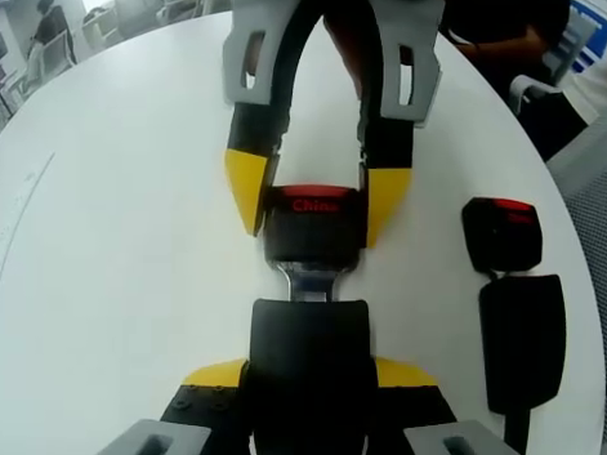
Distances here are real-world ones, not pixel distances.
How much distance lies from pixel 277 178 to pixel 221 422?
0.15m

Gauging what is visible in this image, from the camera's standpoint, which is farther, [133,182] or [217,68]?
[217,68]

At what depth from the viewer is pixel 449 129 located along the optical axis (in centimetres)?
21.5

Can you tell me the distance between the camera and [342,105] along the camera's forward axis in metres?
0.23

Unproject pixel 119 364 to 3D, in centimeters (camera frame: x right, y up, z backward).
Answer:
(-11.2, -8.3, -12.4)

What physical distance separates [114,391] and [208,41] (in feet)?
1.47

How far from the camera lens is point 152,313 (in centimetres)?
14.1

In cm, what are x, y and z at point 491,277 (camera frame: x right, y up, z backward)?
(12.1, -3.2, -14.5)

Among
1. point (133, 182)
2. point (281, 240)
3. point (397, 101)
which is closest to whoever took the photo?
point (397, 101)

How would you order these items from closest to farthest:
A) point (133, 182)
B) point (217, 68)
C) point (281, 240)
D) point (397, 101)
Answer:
1. point (397, 101)
2. point (281, 240)
3. point (133, 182)
4. point (217, 68)

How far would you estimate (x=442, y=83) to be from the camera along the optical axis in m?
0.26

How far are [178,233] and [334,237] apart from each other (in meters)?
0.10

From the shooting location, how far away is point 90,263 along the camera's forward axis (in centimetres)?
15.7

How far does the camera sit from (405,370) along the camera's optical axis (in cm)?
8.7

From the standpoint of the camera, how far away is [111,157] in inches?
8.33

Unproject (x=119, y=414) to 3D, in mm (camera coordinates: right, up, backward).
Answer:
(-111, -112, -107)

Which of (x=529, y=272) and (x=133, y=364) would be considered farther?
(x=529, y=272)

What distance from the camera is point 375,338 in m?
0.13

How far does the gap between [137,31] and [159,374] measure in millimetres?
2064

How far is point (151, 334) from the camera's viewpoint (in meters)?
0.13

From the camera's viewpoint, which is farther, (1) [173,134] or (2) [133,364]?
(1) [173,134]

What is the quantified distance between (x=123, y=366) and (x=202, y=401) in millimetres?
97

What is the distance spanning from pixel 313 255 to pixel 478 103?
0.28 metres
